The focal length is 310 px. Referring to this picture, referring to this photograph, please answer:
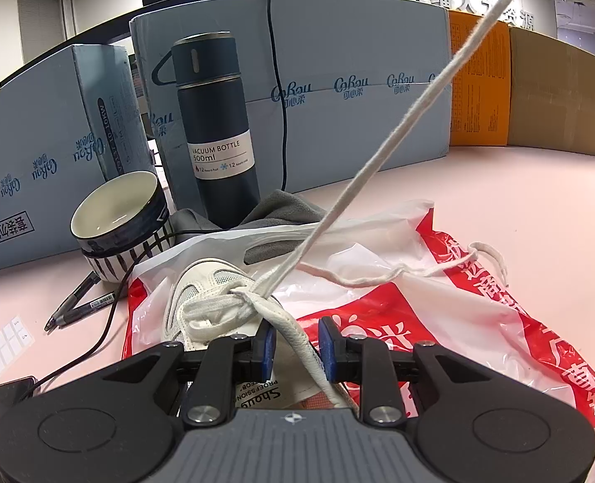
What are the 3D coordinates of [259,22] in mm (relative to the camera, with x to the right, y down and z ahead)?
(-44, -261, 300)

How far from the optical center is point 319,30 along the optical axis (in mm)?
330

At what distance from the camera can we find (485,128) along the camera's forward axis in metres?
0.545

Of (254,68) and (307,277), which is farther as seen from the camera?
(254,68)

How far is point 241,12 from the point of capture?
0.287 metres

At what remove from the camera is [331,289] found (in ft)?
0.856

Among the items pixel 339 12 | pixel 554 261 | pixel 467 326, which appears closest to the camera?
pixel 467 326

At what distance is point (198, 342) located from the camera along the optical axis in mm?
156

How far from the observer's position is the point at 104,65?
0.321 metres

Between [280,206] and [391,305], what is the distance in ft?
0.463

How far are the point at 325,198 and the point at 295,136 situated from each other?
9.4 cm

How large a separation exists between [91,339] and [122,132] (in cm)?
30.3

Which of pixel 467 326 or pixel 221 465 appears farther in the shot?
pixel 467 326

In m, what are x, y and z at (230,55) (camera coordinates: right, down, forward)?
(-0.063, -0.176, 0.250)

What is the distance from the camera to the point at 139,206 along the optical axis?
333 mm

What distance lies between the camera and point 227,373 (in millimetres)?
77

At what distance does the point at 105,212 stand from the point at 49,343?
0.560 ft

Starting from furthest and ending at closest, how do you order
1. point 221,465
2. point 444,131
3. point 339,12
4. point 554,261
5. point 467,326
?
point 444,131
point 339,12
point 554,261
point 467,326
point 221,465

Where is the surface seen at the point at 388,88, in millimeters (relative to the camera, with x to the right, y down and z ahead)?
(136, -229, 408)

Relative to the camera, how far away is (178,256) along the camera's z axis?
0.261m

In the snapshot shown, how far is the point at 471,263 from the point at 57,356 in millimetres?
409

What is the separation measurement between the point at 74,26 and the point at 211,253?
14.942 ft

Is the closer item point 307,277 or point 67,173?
point 307,277
